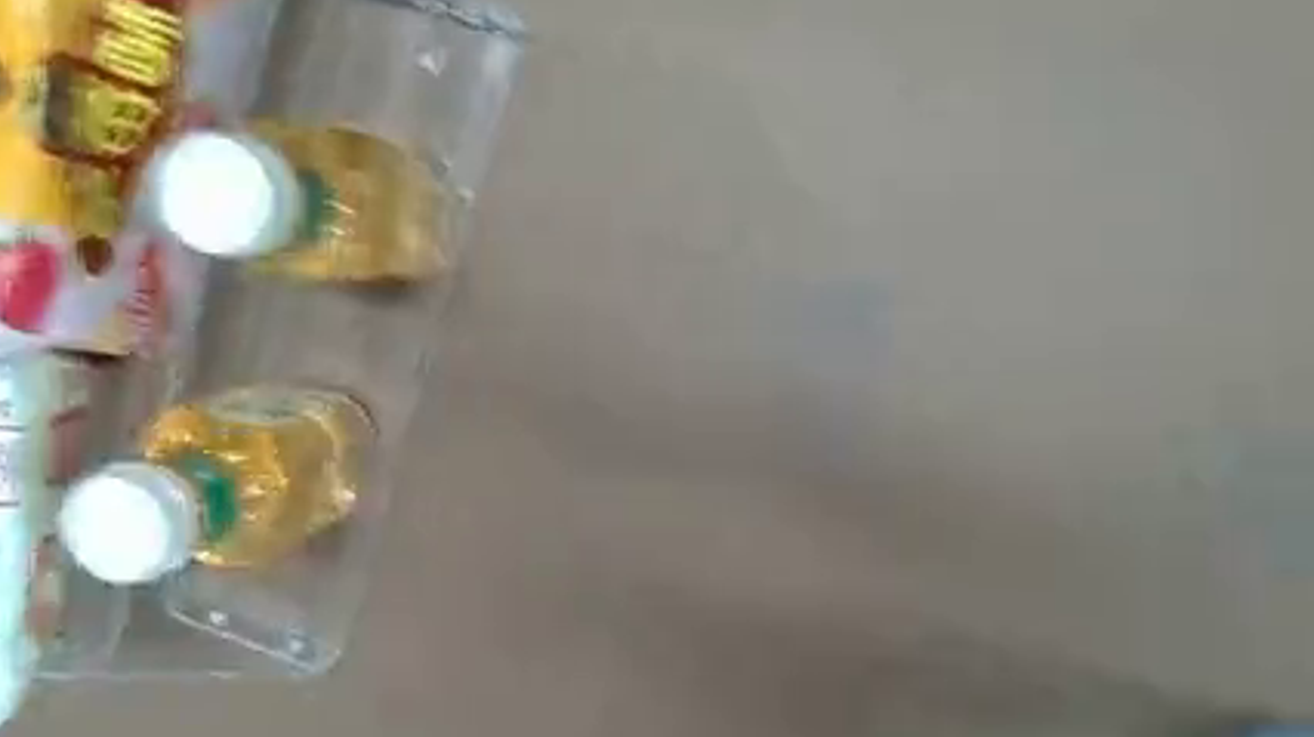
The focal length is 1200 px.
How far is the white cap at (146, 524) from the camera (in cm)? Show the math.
Actual size ≈ 4.5 cm
Edge pixels: (60, 524), (198, 524)
Size in the image = 198 − 60 = 138 px
Depth = focal length × actual size ÷ size in the image = 1200 × 4.5 ÷ 138 = 39.1 cm
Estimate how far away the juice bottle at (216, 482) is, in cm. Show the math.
Actual size ≈ 6.9 cm
Edge pixels: (205, 399), (227, 564)
Size in the image = √((227 − 205)² + (564 − 399)²) = 166 px
Depth = focal length × actual size ÷ size in the image = 1200 × 6.9 ÷ 166 = 49.9 cm
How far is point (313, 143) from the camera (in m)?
0.424
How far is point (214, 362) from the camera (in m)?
0.560
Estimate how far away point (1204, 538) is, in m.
0.523
